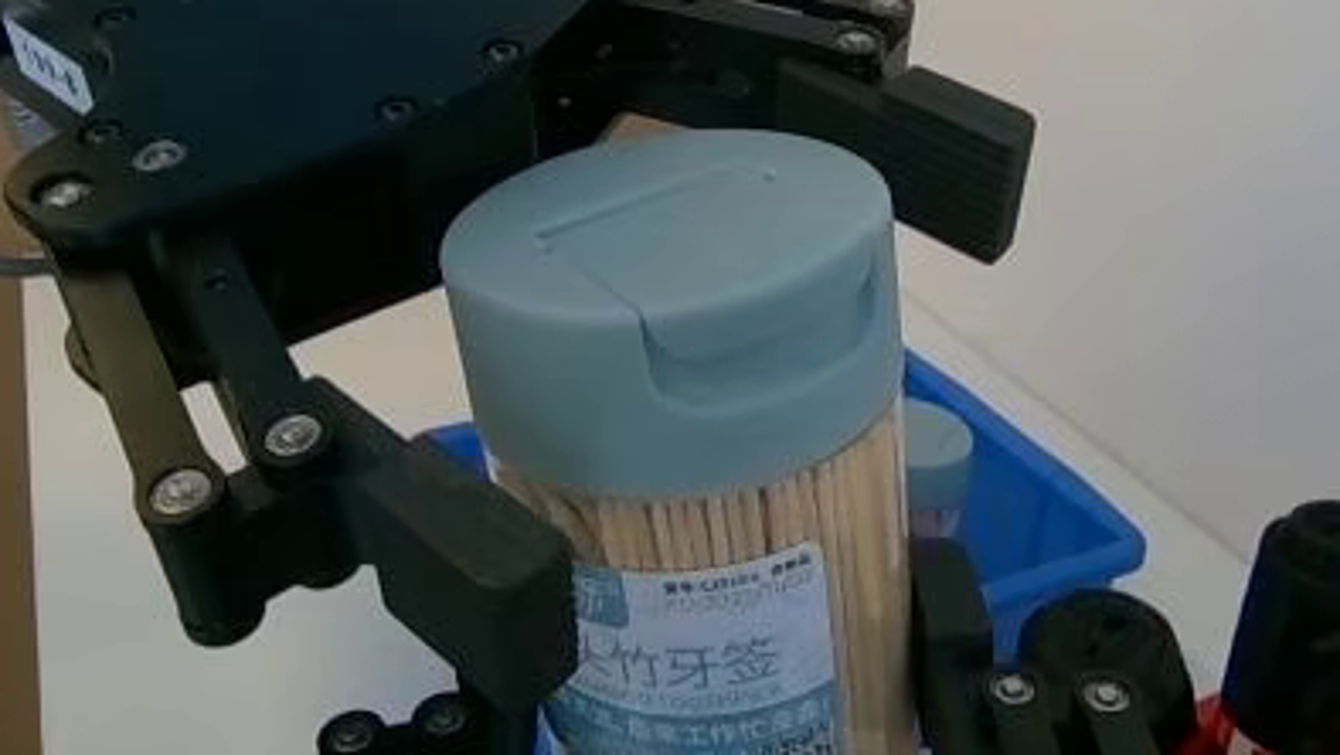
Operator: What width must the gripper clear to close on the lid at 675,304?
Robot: 0.043 m.
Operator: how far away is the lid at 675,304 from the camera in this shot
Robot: 0.120 m.
